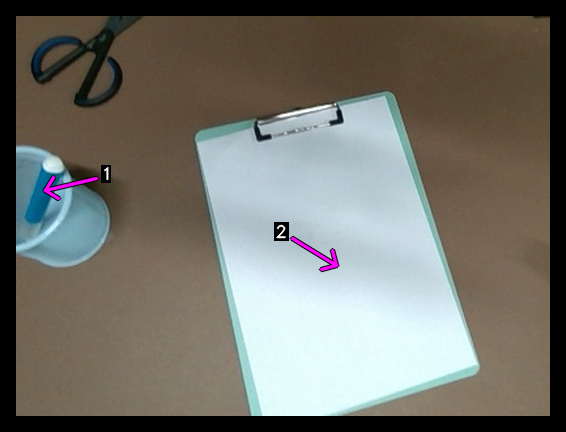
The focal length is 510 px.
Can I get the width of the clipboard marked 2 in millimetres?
It measures about 222 millimetres.
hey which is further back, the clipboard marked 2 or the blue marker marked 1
It's the clipboard.
